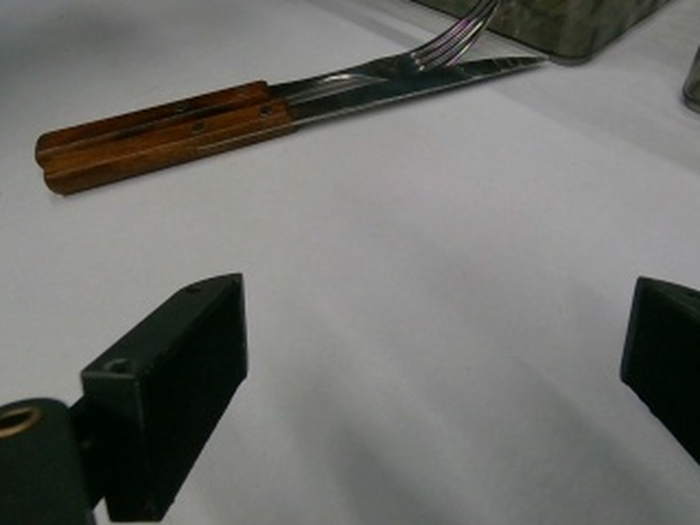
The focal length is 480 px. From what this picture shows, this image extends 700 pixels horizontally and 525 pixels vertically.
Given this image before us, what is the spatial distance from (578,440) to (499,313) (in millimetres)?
37

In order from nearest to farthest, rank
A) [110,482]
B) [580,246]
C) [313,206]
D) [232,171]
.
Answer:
[110,482]
[580,246]
[313,206]
[232,171]

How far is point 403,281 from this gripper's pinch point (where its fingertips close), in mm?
28

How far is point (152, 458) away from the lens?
2.43 inches

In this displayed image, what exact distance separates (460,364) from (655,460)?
0.047 meters

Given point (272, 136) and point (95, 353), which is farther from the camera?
point (272, 136)

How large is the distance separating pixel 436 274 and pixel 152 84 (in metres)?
0.183

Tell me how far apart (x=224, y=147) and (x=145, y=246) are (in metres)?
0.051

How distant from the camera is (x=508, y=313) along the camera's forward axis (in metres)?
0.127

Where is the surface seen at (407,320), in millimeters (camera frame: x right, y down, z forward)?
(16, 16, 131)

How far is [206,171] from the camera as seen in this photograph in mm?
189

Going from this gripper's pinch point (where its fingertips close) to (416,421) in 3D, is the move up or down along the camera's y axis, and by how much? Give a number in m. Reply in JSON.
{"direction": "down", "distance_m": 0.032}

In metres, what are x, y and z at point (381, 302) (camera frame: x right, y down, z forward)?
(0.009, 0.012, 0.137)

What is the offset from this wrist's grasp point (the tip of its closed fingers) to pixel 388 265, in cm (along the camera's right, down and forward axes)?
(-0.6, -0.5, 3.3)

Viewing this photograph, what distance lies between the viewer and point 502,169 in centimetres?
16.1

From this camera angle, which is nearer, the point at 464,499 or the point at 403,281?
the point at 464,499

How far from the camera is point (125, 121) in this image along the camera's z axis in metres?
0.203

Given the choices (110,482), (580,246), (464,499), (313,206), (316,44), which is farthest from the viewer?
(316,44)

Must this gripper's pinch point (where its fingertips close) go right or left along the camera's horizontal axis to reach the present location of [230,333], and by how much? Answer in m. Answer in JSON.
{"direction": "left", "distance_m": 0.038}

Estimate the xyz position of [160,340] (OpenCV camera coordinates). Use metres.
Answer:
(-0.026, 0.011, 0.067)

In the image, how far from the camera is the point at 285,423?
12.0 cm

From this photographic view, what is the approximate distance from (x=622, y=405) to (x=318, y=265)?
0.299 ft

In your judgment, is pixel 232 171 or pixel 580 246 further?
pixel 232 171

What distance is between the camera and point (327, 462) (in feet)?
0.367

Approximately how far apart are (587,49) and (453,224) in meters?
0.106

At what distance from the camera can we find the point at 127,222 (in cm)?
17.9

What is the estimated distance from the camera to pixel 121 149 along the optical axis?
19.1cm
